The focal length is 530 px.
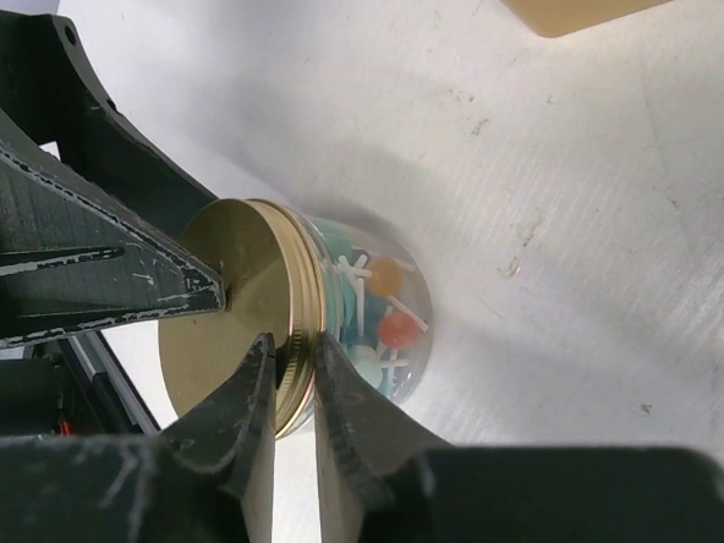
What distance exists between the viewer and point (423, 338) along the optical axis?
0.193 meters

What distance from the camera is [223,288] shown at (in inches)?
6.59

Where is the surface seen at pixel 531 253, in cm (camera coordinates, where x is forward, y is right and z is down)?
(17.7, 5.4, -0.6)

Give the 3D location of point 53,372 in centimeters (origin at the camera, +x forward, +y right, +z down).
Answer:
(40.4, -25.4, 8.3)

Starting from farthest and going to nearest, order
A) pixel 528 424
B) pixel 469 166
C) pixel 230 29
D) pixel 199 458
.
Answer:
pixel 230 29 > pixel 469 166 > pixel 528 424 > pixel 199 458

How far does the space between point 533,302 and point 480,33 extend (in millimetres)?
98

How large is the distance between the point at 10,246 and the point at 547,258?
167mm

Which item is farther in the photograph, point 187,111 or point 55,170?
point 187,111

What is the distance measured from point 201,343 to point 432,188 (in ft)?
0.334

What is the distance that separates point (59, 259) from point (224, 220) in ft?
0.173

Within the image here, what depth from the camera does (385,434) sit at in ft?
0.261

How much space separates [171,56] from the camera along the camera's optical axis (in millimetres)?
339

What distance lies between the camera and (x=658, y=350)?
0.153 metres

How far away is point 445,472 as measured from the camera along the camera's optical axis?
34mm

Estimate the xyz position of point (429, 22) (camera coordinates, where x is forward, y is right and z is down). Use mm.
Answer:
(208, 26, -96)

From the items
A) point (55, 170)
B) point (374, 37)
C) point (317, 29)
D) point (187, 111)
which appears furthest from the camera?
point (187, 111)

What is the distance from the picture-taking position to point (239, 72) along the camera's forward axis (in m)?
0.288

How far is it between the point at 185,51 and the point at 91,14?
186 mm

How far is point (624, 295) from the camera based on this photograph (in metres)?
0.159

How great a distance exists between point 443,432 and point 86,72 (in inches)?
7.80

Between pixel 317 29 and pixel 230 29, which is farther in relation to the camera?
pixel 230 29

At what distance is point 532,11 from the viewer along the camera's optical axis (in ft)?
0.537
